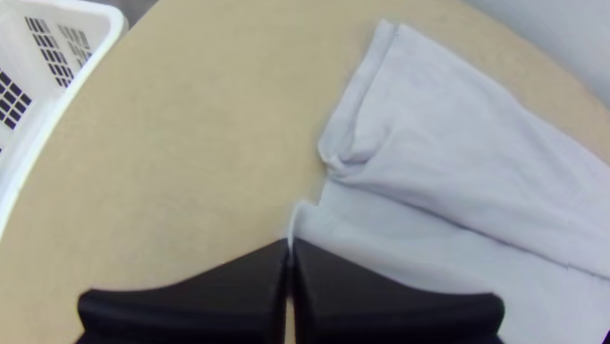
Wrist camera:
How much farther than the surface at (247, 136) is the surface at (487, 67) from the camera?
62 mm
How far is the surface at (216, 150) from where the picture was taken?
223 mm
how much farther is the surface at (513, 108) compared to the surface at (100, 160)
66 mm
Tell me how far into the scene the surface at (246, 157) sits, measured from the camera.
223 mm
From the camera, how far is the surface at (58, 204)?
192 mm
